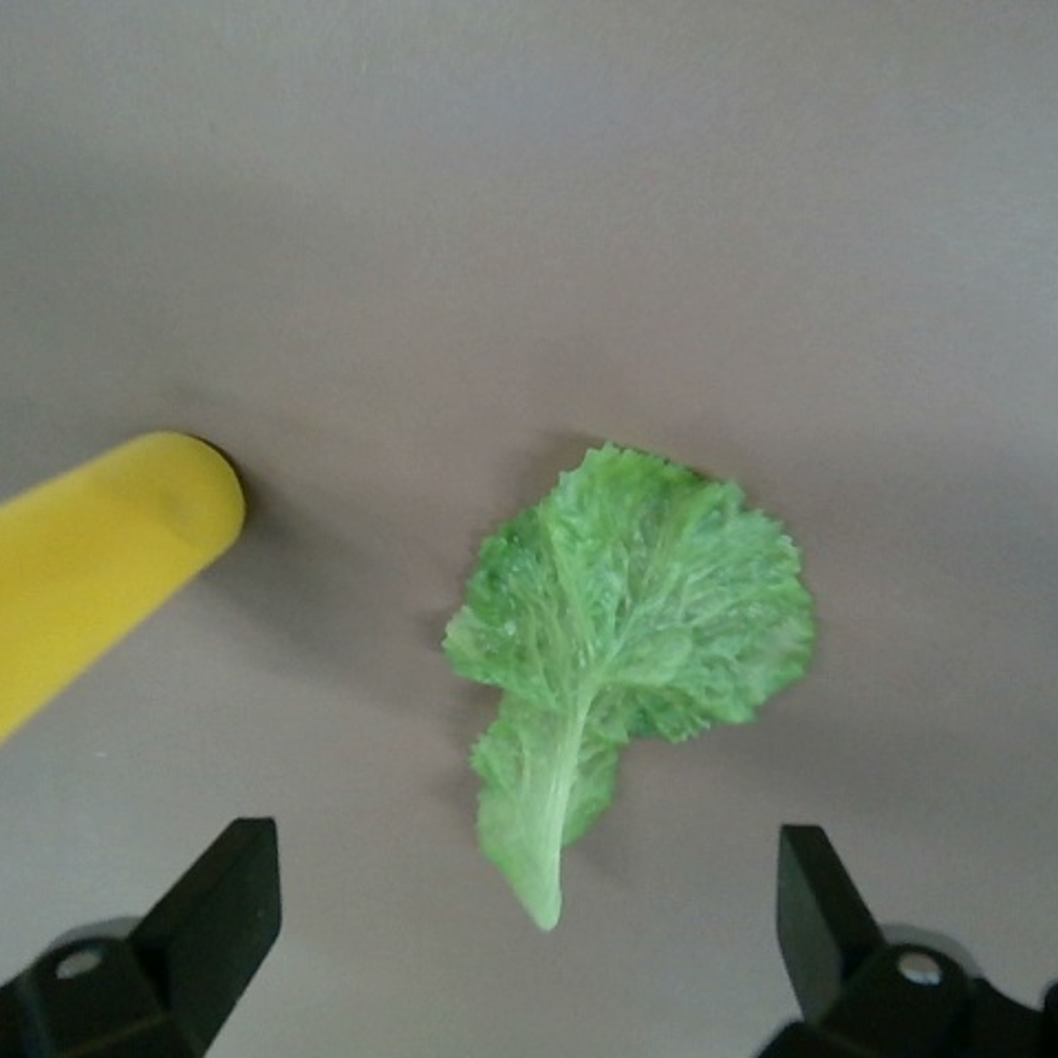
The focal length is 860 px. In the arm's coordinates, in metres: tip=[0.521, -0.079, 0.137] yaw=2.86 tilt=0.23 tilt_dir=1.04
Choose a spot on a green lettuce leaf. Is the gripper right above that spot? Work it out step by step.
Green lettuce leaf: at (638, 607)
Where the gripper would land: (575, 590)
Offset right in the picture ≈ 0.020 m
Offset up in the picture ≈ -0.006 m
Picture right, in the arm's axes = (cos(yaw), sin(yaw)) = (cos(2.86), sin(2.86)) = (-0.961, 0.278)
Picture up, in the arm's axes = (-sin(yaw), cos(yaw)) = (-0.278, -0.961)
Move = offset right * picture right + offset up * picture up = 0.020 * (-0.961, 0.278) + (-0.006) * (-0.278, -0.961) = (-0.018, 0.011) m
Goal = tip + move = (0.521, -0.079) + (-0.018, 0.011) = (0.503, -0.068) m
Length of the move = sqrt((-0.018)^2 + 0.011^2) = 0.021 m
Lined up (within 0.02 m)? 0.021 >= 0.02, so no
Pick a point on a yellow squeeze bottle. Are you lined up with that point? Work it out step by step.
Yellow squeeze bottle: at (1, 607)
Where the gripper would land: (575, 590)
Offset right in the picture ≈ -0.122 m
Offset up in the picture ≈ 0.034 m
Picture right, in the arm's axes = (cos(yaw), sin(yaw)) = (cos(2.86), sin(2.86)) = (-0.961, 0.278)
Picture up, in the arm's axes = (-sin(yaw), cos(yaw)) = (-0.278, -0.961)
Move = offset right * picture right + offset up * picture up = -0.122 * (-0.961, 0.278) + 0.034 * (-0.278, -0.961) = (0.108, -0.067) m
Goal = tip + move = (0.521, -0.079) + (0.108, -0.067) = (0.629, -0.146) m
Length of the move = sqrt(0.108^2 + (-0.067)^2) = 0.127 m
Lined up (within 0.02 m)? 0.127 >= 0.02, so no
